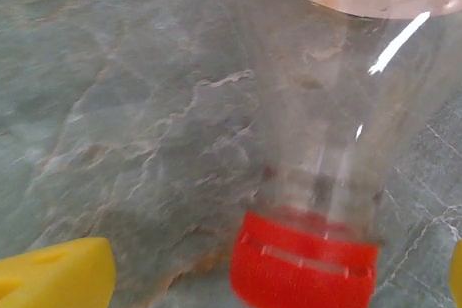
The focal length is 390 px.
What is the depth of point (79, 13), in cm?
11.2
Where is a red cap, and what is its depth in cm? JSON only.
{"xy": [304, 279], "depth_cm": 7.0}
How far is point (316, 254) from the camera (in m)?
0.071
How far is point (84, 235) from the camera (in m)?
0.107
